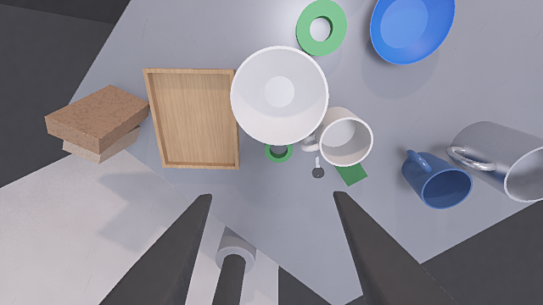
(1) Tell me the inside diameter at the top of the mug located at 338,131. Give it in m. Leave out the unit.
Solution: 0.070
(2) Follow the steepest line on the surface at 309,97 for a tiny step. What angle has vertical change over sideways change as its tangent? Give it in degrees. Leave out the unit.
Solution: 60
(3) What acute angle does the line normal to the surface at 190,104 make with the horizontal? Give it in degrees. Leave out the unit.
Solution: 90
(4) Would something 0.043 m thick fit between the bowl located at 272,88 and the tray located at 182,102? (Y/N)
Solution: N
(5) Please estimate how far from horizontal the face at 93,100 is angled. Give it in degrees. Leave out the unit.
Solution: 76
